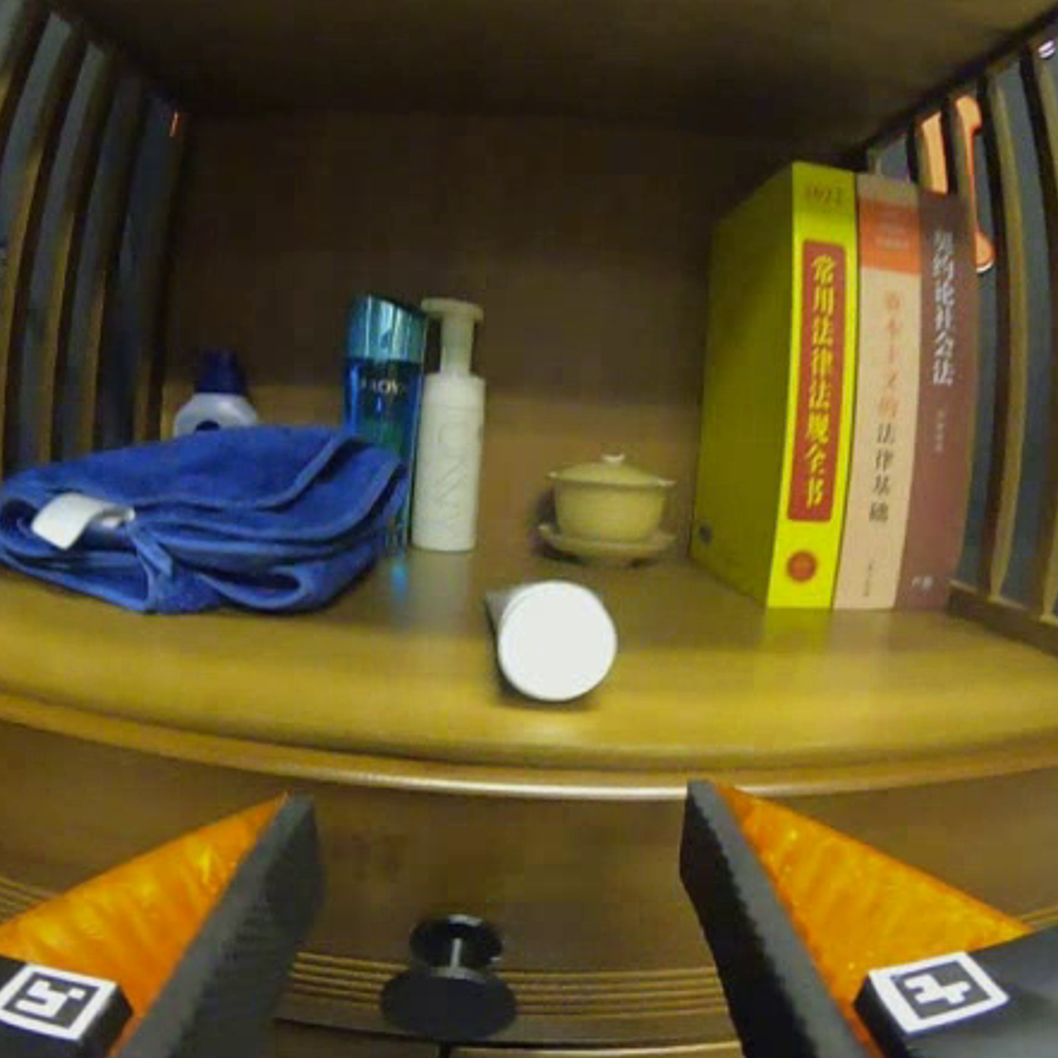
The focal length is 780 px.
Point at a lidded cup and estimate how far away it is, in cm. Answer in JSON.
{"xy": [606, 506], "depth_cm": 48.8}
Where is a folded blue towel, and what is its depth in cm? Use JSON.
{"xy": [199, 513], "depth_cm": 32.8}
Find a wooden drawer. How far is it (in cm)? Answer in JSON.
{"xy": [487, 870], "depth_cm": 20.3}
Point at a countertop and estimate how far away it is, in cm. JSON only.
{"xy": [439, 678], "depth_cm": 26.7}
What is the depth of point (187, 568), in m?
0.32
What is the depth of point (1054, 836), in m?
0.21
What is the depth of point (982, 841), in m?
0.21
